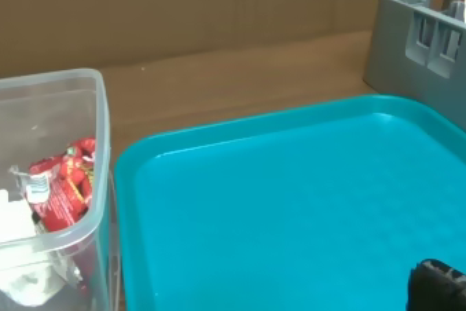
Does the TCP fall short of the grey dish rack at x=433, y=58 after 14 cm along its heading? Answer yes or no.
Yes.
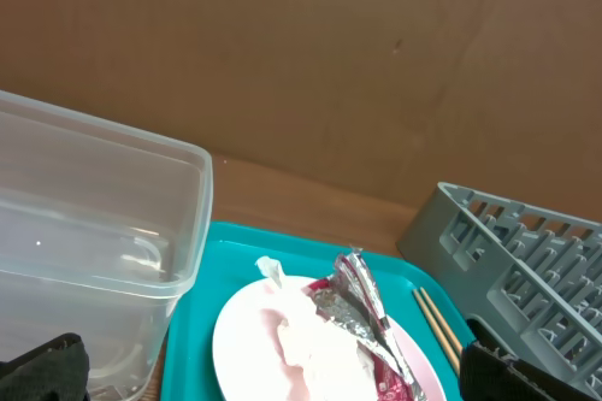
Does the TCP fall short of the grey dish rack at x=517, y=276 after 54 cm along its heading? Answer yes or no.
No.
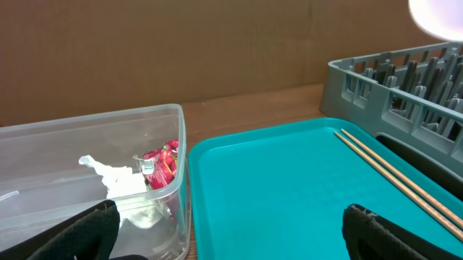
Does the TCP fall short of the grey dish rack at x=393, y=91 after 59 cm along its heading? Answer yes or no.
No.
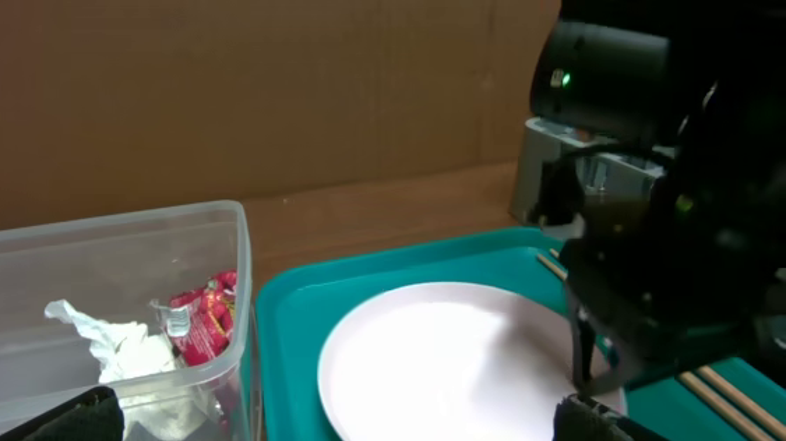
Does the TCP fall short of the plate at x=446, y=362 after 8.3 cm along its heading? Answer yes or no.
Yes.
